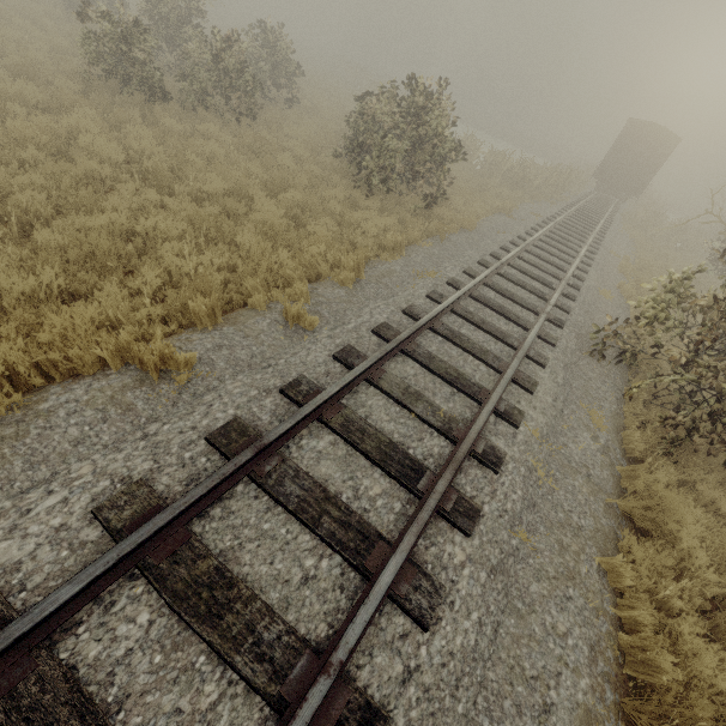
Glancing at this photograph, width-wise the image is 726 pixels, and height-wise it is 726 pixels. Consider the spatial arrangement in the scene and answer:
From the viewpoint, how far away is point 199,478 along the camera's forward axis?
131 inches

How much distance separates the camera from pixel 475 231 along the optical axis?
12229 mm

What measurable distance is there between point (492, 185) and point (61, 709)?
2320 cm

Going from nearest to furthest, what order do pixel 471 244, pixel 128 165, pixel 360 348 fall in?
pixel 360 348 < pixel 128 165 < pixel 471 244

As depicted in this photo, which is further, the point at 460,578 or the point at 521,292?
the point at 521,292

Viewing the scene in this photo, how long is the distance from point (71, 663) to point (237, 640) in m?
0.92

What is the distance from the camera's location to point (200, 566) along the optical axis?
9.11 ft

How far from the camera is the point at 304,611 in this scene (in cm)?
280

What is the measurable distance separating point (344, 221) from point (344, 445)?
7291mm

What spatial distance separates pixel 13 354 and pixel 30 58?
1325 cm

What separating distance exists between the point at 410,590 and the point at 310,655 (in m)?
0.91

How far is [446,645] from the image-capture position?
2909mm

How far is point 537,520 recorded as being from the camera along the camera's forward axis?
4.26 m

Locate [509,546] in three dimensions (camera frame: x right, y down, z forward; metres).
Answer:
(1.49, 1.86, 3.81)

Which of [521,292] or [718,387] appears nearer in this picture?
[718,387]

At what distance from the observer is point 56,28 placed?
50.2 feet

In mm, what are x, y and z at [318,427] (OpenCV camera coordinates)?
(-480, 693, 4136)

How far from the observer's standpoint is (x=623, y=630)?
12.8 feet

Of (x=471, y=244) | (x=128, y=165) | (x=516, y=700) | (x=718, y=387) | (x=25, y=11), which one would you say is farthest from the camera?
(x=25, y=11)

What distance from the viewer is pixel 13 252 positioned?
5400 mm

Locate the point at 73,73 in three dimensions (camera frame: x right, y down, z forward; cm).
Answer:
(-818, -819, 1121)

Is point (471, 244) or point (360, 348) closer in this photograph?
point (360, 348)
